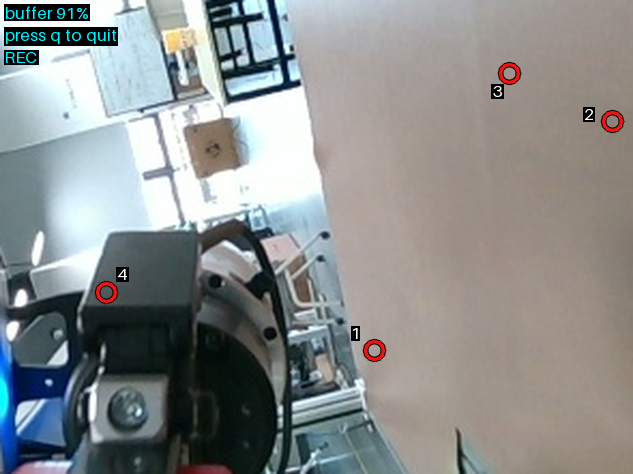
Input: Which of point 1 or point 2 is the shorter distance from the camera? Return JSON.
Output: {"answer": "point 2"}
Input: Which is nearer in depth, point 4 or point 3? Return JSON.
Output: {"answer": "point 4"}
